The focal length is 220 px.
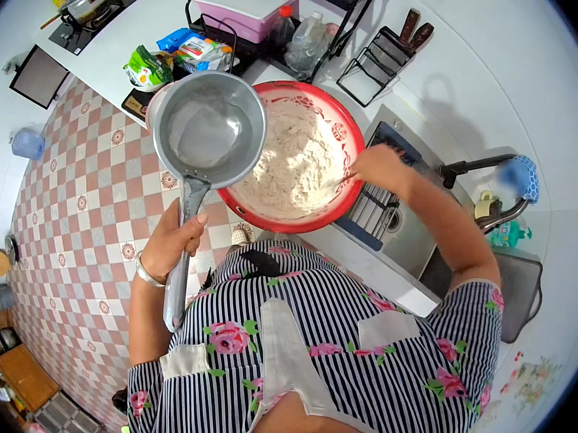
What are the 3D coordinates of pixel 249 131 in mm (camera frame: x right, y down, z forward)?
(-74, -160, 391)

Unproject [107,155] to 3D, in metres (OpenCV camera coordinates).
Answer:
(-1.377, -0.446, 1.225)

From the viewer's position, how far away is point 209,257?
132.4 cm

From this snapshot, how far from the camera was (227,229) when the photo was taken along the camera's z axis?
4.439 ft

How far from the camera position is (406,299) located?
2.170 ft

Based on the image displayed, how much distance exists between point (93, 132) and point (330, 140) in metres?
1.91

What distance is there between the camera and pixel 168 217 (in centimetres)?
28.1

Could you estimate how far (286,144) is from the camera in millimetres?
544

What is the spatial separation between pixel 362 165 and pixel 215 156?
29.2 cm

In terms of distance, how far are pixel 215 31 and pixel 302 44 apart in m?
0.35

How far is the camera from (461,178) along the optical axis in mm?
691

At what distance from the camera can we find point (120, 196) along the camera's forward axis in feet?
4.09

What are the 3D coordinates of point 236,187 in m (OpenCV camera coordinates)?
(-0.125, -0.068, 0.518)

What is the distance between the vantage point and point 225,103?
0.38 meters

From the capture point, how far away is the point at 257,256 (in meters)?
0.41

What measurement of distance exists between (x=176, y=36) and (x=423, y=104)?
31.67 inches

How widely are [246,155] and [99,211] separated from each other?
5.121 ft

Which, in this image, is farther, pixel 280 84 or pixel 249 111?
pixel 280 84

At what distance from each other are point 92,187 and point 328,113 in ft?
7.28
